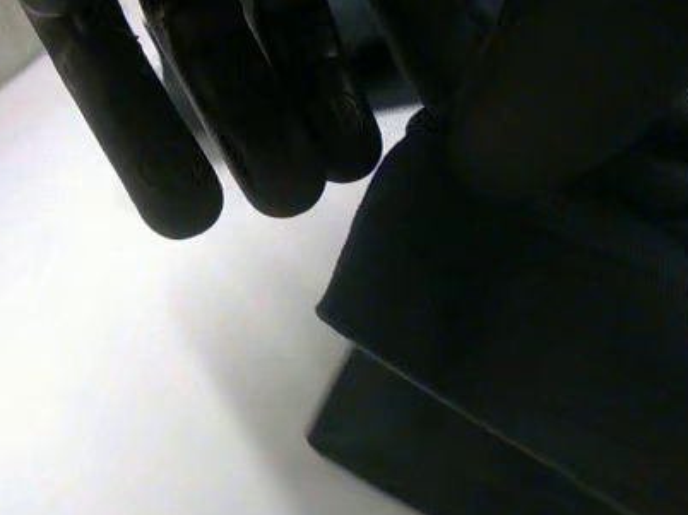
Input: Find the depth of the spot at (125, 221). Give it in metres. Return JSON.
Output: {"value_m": 0.329}
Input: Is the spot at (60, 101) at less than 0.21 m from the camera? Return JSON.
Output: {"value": false}
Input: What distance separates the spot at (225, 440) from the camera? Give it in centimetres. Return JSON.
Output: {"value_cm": 20.9}
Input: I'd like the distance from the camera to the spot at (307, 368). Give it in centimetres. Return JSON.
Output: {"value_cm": 21.3}
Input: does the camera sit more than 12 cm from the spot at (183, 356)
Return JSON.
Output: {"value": true}
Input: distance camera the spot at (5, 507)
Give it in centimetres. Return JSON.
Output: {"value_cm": 23.5}
